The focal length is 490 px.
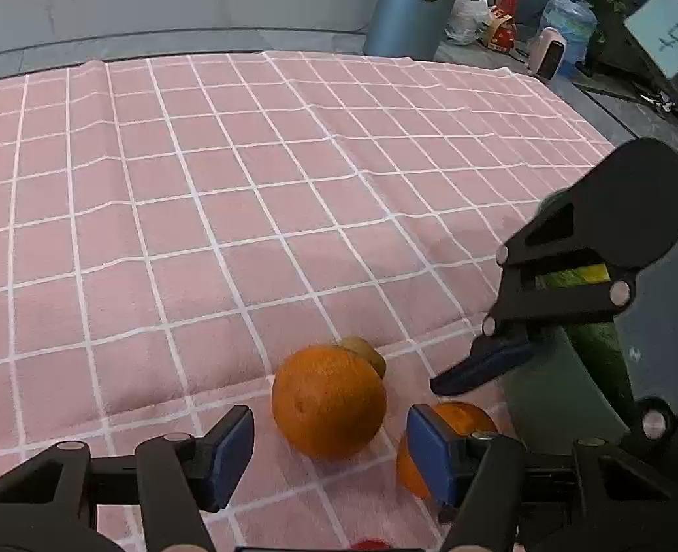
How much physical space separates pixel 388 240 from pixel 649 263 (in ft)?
0.657

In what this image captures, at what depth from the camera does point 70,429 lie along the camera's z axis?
7.03 inches

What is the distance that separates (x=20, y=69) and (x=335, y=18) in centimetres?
108.2

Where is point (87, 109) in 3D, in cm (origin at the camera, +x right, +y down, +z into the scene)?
(-19.4, -13.2, 32.9)

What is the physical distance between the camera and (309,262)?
0.275 metres

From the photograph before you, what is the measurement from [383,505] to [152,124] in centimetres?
29.9

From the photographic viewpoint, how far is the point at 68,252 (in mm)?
240

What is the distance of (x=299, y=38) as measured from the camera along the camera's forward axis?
1.533 m

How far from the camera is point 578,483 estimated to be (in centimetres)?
7.5

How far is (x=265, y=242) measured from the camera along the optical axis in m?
0.278

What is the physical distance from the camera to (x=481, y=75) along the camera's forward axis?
22.00 inches

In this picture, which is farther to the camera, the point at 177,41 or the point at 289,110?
the point at 177,41

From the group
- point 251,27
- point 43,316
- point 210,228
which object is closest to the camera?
point 43,316

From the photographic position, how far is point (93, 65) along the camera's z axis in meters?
0.374

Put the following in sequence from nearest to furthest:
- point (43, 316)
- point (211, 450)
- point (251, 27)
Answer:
point (211, 450) < point (43, 316) < point (251, 27)

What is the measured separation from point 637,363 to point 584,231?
4.5 cm

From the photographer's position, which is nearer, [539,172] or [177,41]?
[539,172]

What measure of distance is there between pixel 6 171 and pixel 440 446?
1.040 feet

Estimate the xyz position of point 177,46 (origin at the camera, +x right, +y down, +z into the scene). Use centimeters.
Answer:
(-48.8, -70.8, 132.2)

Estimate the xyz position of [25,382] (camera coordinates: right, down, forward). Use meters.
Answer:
(-0.142, 0.047, 0.185)

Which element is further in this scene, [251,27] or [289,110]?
[251,27]

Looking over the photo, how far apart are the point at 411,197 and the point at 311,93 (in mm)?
148

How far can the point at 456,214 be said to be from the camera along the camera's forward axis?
0.339 metres
